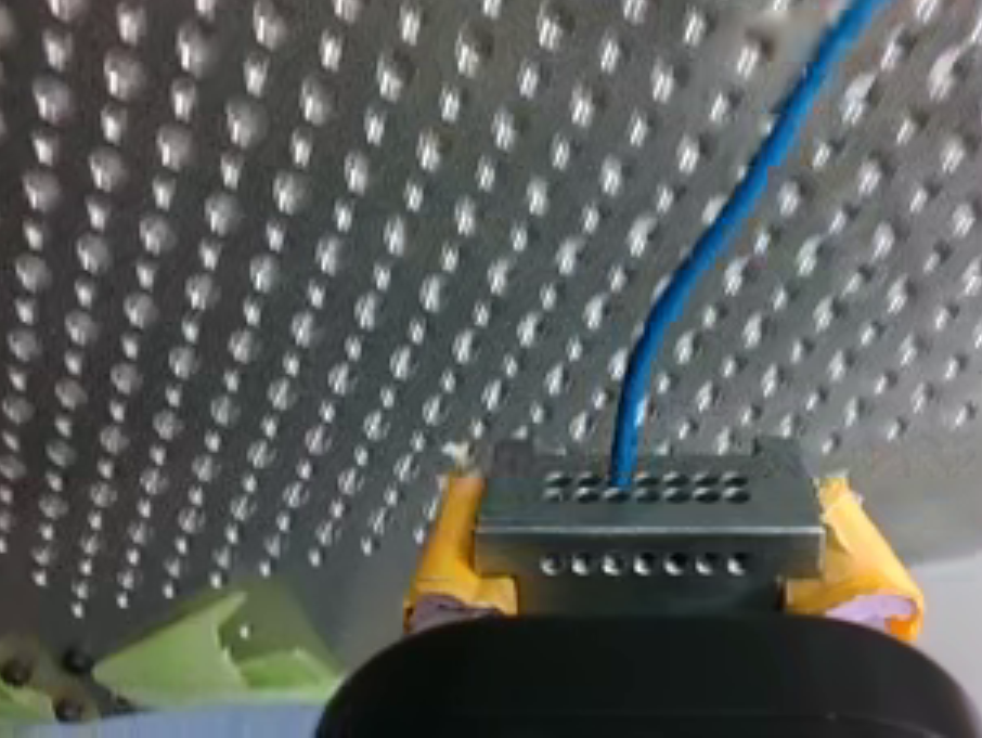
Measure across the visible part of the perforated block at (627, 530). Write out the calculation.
Physical size ≈ 4.0 cm
Endpoints: (475, 538), (816, 522)
Apparent size = sqrt((816 - 475)^2 + (538 - 522)^2) = 341 px
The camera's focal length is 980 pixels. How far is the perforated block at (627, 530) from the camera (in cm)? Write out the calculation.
Distance from the camera = focal length * physical size / apparent size = 980 * 4.0 / 341 = 11.5 cm
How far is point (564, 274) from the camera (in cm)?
26.4
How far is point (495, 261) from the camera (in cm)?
26.1
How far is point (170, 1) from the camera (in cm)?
21.8
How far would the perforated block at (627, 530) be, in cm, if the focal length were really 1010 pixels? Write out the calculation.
Distance from the camera = focal length * physical size / apparent size = 1010 * 4.0 / 341 = 11.8 cm
